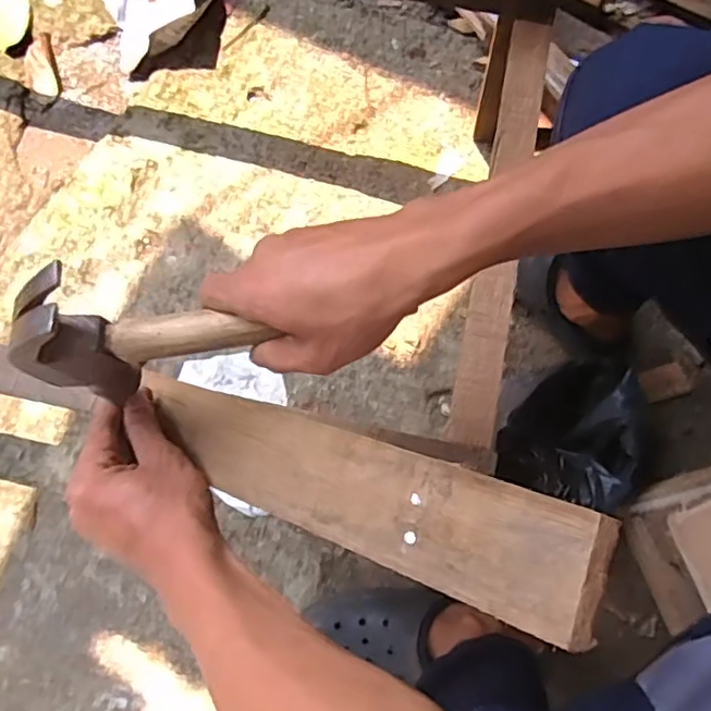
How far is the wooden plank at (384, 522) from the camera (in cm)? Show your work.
Opposite edges: (142, 383), (615, 550)
Physical span: about 28.5 cm
Apparent span = sqrt((615 - 142)^2 + (550 - 383)^2) = 502 px
Focal length: about 650 px
Depth = focal length * physical span / apparent span = 650 * 28.5 / 502 = 36.9 cm
